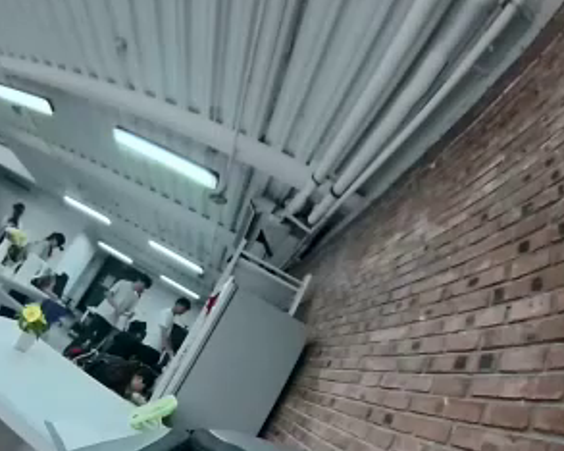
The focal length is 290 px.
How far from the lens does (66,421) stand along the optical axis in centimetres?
44.4

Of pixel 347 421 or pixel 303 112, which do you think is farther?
pixel 303 112

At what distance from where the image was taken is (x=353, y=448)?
2.730 ft

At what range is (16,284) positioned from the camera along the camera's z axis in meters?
1.679

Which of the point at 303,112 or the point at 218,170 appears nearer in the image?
the point at 303,112

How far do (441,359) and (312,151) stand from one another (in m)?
2.214

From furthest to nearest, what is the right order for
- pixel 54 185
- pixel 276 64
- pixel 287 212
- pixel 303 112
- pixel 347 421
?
1. pixel 54 185
2. pixel 287 212
3. pixel 303 112
4. pixel 276 64
5. pixel 347 421

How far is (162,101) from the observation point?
274.2 cm

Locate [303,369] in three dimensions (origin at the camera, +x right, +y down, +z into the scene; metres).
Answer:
(0.160, 0.831, 1.631)

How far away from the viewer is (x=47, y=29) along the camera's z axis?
221.4 centimetres

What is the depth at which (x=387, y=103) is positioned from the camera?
6.850 ft

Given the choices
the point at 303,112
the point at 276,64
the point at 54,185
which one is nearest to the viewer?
the point at 276,64

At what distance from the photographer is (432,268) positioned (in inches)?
44.83

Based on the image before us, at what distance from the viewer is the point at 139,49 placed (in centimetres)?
230.7

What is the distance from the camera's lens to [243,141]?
274.8 cm

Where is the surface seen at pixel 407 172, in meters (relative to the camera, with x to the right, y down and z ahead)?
(0.814, -0.351, 1.979)

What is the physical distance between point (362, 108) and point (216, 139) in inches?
57.08

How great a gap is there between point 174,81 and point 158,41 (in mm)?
411

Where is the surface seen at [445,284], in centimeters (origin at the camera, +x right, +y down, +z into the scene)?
(57.4, 18.0, 100.7)

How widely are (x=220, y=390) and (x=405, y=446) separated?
1.017 m

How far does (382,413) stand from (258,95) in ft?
7.640

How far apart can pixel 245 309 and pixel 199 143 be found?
2135mm

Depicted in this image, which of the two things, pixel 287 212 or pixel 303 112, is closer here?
pixel 303 112
